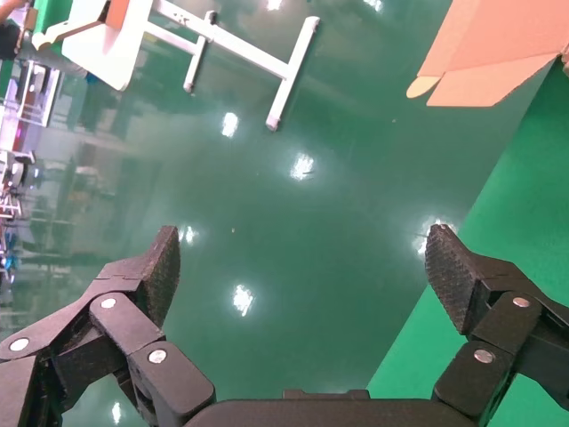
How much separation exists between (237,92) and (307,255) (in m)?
1.003

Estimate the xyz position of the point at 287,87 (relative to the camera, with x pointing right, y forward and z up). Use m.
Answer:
(0.013, 1.710, 0.554)

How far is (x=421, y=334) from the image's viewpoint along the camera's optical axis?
0.368 meters

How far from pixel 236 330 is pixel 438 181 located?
111.9 centimetres

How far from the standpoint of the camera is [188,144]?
2349mm

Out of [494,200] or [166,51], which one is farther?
[166,51]

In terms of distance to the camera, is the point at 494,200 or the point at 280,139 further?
the point at 280,139

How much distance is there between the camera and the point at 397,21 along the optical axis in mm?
1367

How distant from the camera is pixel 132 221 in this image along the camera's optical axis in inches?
109.83

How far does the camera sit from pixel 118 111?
330.9cm

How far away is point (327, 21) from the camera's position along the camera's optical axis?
1.618m

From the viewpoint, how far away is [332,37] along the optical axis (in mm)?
1584

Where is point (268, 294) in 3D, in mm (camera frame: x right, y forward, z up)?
(-71, 1660, -350)

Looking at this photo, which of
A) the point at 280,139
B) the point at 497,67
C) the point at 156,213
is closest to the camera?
the point at 497,67

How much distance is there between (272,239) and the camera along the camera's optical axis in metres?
1.683

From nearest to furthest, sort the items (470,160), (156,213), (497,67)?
(497,67) → (470,160) → (156,213)

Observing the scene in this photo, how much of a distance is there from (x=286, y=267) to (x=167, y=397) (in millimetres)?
1534

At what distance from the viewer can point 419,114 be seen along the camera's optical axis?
4.149 ft

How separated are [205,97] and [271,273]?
1199mm

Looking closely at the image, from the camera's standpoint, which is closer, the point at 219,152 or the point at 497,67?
the point at 497,67

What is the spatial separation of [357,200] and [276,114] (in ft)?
1.985

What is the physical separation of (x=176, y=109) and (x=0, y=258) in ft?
11.101

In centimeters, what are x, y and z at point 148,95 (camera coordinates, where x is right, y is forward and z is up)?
(-102.1, 289.9, 88.7)
